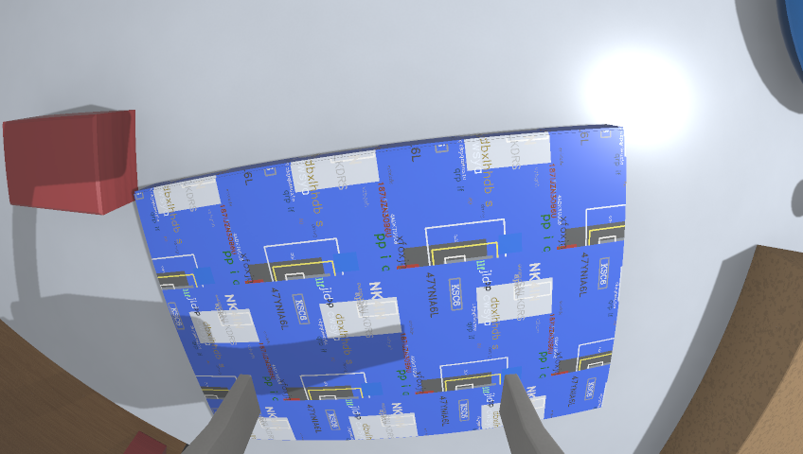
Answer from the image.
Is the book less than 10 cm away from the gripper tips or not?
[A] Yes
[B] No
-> A
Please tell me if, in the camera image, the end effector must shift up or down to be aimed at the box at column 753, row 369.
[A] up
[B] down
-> B
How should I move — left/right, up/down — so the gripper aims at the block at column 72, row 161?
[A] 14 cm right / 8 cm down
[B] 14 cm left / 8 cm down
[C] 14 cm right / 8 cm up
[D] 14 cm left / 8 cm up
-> D
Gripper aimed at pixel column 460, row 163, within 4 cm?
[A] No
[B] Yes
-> A
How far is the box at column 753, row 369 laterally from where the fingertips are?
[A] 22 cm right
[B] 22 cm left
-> A
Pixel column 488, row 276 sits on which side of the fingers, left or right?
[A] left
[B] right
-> B
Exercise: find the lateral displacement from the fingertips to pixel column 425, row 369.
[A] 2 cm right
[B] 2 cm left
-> A
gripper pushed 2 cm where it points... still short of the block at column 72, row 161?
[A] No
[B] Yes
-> B
